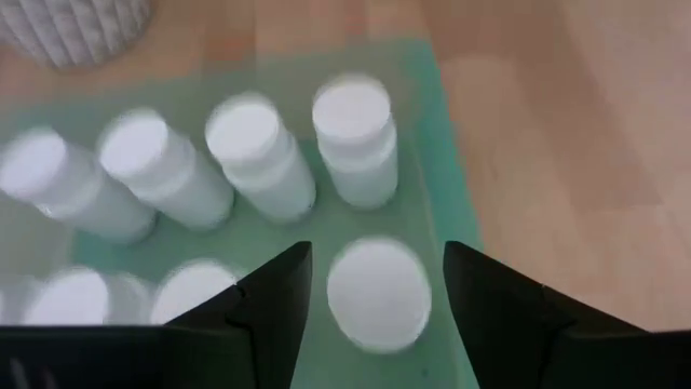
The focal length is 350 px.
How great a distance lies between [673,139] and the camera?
0.196 meters

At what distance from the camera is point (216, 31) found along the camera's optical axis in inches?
11.84

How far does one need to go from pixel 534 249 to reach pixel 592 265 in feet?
0.091

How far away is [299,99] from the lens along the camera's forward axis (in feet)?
0.827

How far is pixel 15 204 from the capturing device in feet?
0.832

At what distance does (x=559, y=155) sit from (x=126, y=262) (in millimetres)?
273

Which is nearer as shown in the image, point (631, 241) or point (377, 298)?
point (377, 298)

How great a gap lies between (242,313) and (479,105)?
21.1cm

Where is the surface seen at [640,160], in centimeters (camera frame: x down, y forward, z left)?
(-2.1, 19.5, -16.4)

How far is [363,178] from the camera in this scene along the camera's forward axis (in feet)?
0.577

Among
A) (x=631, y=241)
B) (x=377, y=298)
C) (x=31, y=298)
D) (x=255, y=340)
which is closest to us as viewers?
(x=255, y=340)

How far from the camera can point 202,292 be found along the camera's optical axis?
13.0 cm

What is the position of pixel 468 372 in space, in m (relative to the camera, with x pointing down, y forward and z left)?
(0.083, 0.166, -0.057)

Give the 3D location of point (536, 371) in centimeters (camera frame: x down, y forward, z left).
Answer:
(3.1, 6.2, -3.3)

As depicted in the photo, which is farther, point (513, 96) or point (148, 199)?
point (513, 96)

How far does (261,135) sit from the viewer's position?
15.5 centimetres

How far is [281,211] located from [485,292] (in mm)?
141

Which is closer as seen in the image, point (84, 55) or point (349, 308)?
point (349, 308)

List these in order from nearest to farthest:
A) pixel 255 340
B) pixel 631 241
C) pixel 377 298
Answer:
pixel 255 340 → pixel 377 298 → pixel 631 241

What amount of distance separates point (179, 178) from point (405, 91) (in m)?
0.154

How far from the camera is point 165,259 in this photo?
0.216m

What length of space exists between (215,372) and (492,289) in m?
0.060

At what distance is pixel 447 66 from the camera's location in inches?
9.60
